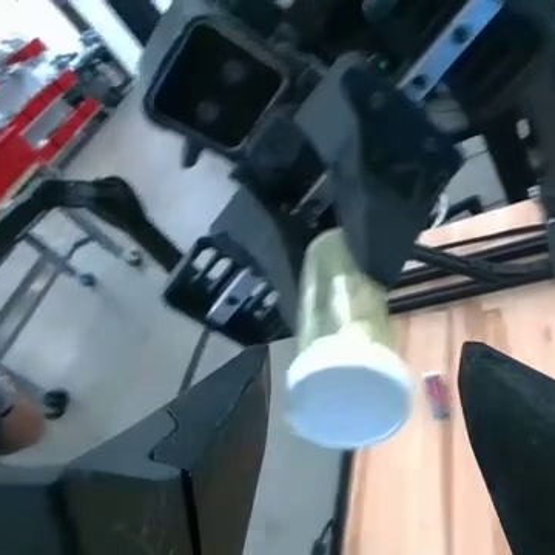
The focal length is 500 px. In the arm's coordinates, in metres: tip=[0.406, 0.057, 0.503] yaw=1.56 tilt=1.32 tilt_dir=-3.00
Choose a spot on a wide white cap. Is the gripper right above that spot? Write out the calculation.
Wide white cap: at (350, 386)
Going straight down, the gripper lands at: (367, 366)
Error right in the picture ≈ -0.004 m
Error up in the picture ≈ -0.004 m
Picture right, in the arm's axes = (cos(yaw), sin(yaw)) = (cos(1.56), sin(1.56)) = (0.011, 1.000)
Picture up, in the arm's axes = (-sin(yaw), cos(yaw)) = (-1.000, 0.011)
Move = error right × picture right + error up × picture up = -0.004 × (0.011, 1.000) + (-0.004) × (-1.000, 0.011) = (0.004, -0.004) m
Goal = tip + move = (0.406, 0.057) + (0.004, -0.004) = (0.410, 0.053) m
Length of the move = √(0.004² + (-0.004)²) = 0.006 m
Lined up (within 0.02 m)? 0.006 < 0.02, so yes
